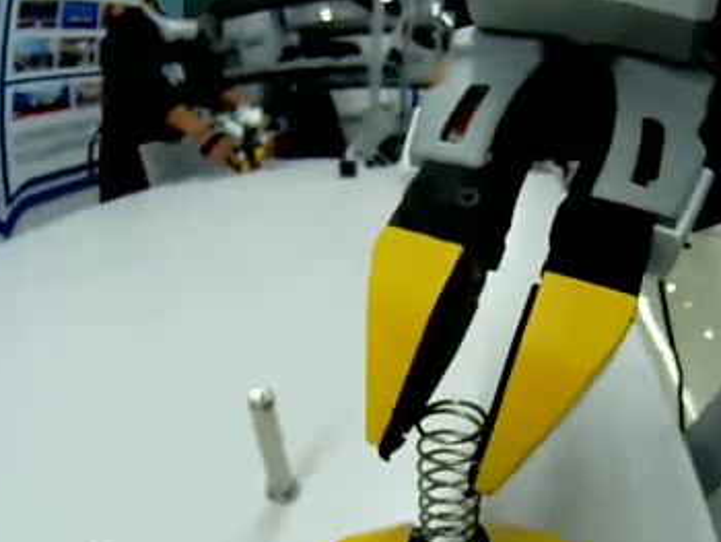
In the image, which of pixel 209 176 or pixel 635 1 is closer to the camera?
pixel 635 1

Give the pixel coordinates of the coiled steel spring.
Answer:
(450, 470)

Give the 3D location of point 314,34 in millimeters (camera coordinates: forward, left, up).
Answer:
(3438, 479, 2074)

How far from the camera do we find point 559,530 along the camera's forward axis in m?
0.15

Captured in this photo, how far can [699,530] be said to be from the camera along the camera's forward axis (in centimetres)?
13.3

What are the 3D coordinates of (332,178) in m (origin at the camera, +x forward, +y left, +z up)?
(1.203, 0.082, 0.258)

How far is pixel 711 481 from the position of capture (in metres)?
0.17

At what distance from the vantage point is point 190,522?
0.17 metres

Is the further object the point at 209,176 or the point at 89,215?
the point at 209,176

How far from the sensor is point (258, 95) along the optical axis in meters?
3.31

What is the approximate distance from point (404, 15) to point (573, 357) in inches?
117.54

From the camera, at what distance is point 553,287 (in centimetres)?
7.9

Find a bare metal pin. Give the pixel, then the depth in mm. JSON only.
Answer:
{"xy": [266, 444], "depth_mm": 173}

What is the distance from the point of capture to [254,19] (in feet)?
8.82

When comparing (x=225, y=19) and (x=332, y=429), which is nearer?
(x=332, y=429)

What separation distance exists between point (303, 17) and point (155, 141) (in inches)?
109.78

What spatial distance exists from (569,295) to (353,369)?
9.06 inches

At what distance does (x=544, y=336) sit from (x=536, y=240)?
0.58 meters

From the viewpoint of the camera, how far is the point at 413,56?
2.91 meters
